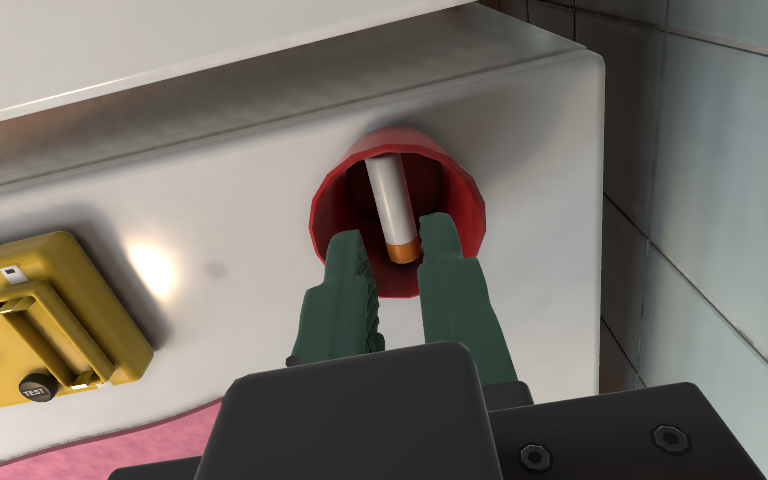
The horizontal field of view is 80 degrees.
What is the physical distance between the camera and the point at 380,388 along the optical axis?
0.051 meters

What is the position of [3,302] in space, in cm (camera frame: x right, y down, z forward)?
(-17.7, 2.9, 21.3)

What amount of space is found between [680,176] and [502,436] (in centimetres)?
28.8

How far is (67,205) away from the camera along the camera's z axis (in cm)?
21.9

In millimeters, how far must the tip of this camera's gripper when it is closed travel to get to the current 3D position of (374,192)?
36

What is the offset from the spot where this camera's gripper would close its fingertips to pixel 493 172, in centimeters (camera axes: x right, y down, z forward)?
(4.6, -3.7, 5.4)

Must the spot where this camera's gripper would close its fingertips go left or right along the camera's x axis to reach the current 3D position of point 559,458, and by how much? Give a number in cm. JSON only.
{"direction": "right", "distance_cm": 1.9}

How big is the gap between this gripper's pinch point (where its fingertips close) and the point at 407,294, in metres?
0.037

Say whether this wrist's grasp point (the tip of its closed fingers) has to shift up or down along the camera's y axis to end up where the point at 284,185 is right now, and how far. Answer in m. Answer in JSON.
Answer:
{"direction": "up", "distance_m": 0.031}

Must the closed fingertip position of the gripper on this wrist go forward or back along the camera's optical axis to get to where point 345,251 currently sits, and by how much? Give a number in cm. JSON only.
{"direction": "back", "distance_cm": 1.8}

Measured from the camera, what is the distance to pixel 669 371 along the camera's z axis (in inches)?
14.08

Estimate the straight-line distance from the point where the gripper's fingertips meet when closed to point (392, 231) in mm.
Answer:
32

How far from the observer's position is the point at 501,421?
0.068 m

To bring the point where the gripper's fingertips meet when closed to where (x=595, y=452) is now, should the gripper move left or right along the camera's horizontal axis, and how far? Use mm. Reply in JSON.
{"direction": "right", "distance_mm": 24}

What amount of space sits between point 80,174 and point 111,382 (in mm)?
113

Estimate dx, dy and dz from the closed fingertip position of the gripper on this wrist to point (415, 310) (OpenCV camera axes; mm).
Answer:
(13, 34, 97)

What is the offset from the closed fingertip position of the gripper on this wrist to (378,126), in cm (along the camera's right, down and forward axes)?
(-0.7, -5.5, 4.2)

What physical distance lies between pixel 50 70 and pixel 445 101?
0.164 metres

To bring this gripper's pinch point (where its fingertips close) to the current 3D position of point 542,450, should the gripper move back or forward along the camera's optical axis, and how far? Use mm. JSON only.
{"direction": "back", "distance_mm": 95}

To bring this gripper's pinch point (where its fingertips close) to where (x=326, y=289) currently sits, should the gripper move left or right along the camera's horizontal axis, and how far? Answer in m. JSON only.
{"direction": "left", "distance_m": 0.020}
